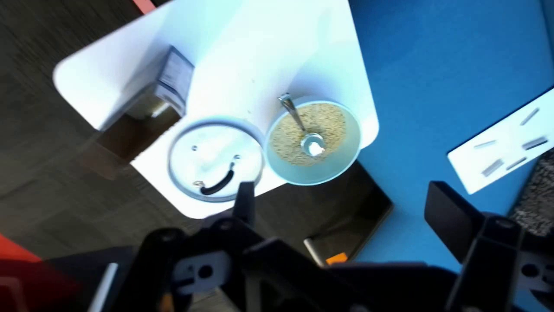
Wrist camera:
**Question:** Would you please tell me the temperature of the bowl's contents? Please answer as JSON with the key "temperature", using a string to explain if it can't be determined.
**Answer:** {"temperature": "cannot tell from the photo"}

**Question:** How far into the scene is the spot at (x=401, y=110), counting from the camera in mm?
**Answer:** 746

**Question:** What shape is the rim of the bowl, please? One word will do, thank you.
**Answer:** Round

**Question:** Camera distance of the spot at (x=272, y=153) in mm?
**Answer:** 527

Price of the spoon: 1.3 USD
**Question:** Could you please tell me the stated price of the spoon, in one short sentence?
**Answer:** The stated price of the spoon is 1.3 USD.

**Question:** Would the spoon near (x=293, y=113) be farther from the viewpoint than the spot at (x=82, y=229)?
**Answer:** no

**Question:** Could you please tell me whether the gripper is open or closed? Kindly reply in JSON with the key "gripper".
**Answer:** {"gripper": "open"}

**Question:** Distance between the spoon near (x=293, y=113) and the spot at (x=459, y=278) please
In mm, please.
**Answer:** 377

